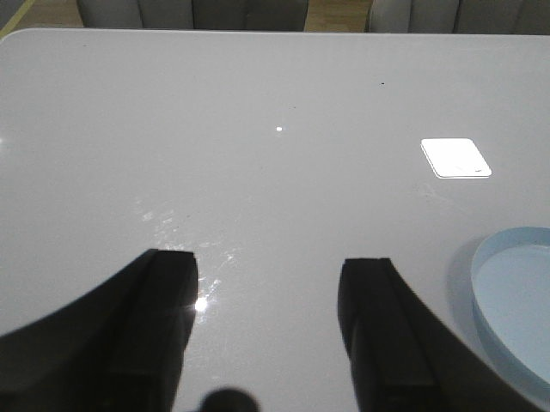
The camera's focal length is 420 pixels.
the surface at <436, 366> camera depth (mm):
76
the surface at <168, 237> camera depth (mm):
445
depth at the surface at <12, 67> (mm):
675
distance camera to the surface at <134, 92> (mm):
643
measured depth of the surface at <462, 20> (mm):
1025
distance from camera to the surface at <445, 109> (mm):
648
d(the surface at <462, 20>, the surface at <436, 366>) (mm):
1126
estimated depth of the surface at <392, 293> (mm):
97
